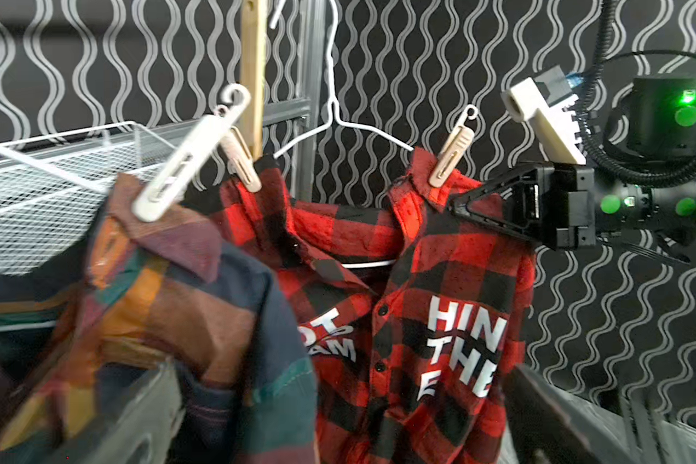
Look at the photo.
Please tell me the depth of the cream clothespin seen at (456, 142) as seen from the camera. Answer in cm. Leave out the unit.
35.8
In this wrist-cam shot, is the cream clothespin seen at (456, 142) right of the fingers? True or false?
True.
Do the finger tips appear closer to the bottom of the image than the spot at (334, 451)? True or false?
False.
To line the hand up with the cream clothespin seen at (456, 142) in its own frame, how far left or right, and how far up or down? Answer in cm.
right 11.2, down 4.2
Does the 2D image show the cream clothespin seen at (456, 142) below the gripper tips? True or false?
False.
